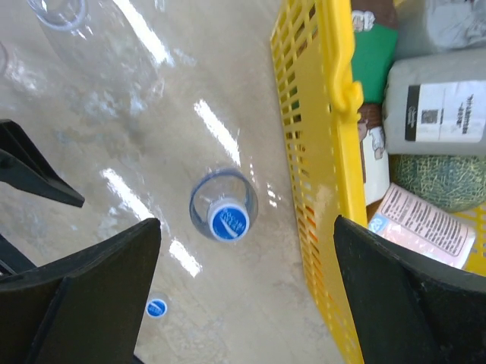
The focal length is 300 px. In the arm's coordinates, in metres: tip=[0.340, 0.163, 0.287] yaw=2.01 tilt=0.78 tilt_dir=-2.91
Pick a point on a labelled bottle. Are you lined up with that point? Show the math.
Labelled bottle: at (223, 204)
Spot straight below the gripper: (228, 201)
Gap right in the picture ≈ -0.004 m
Gap up in the picture ≈ -0.003 m
Picture right, in the arm's axes = (cos(yaw), sin(yaw)) = (cos(2.01), sin(2.01)) = (-0.425, 0.905)
Picture up, in the arm's axes = (-sin(yaw), cos(yaw)) = (-0.905, -0.425)
Move = gap right * picture right + gap up * picture up = -0.004 * (-0.425, 0.905) + (-0.003) * (-0.905, -0.425) = (0.004, -0.002) m
New position = tip + move = (0.340, 0.163) + (0.004, -0.002) = (0.344, 0.161) m
Distance to move = sqrt(0.004^2 + (-0.002)^2) = 0.004 m
Lined up (within 0.02 m)? 0.004 < 0.02, so yes
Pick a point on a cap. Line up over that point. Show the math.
Cap: at (228, 219)
Spot straight below the gripper: (228, 201)
Gap right in the picture ≈ 0.000 m
Gap up in the picture ≈ -0.013 m
Picture right, in the arm's axes = (cos(yaw), sin(yaw)) = (cos(2.01), sin(2.01)) = (-0.425, 0.905)
Picture up, in the arm's axes = (-sin(yaw), cos(yaw)) = (-0.905, -0.425)
Move = gap right * picture right + gap up * picture up = 0.000 * (-0.425, 0.905) + (-0.013) * (-0.905, -0.425) = (0.012, 0.006) m
New position = tip + move = (0.340, 0.163) + (0.012, 0.006) = (0.352, 0.169) m
Distance to move = sqrt(0.012^2 + 0.006^2) = 0.013 m
Lined up already (within 0.02 m)? 0.013 < 0.02, so yes
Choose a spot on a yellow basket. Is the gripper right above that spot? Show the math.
Yellow basket: at (313, 37)
Spot straight below the gripper: (228, 201)
Gap right in the picture ≈ 0.074 m
Gap up in the picture ≈ 0.127 m
Picture right, in the arm's axes = (cos(yaw), sin(yaw)) = (cos(2.01), sin(2.01)) = (-0.425, 0.905)
Picture up, in the arm's axes = (-sin(yaw), cos(yaw)) = (-0.905, -0.425)
Move = gap right * picture right + gap up * picture up = 0.074 * (-0.425, 0.905) + 0.127 * (-0.905, -0.425) = (-0.146, 0.013) m
New position = tip + move = (0.340, 0.163) + (-0.146, 0.013) = (0.194, 0.176) m
Distance to move = sqrt((-0.146)^2 + 0.013^2) = 0.147 m
Lined up (within 0.02 m)? 0.147 >= 0.02, so no
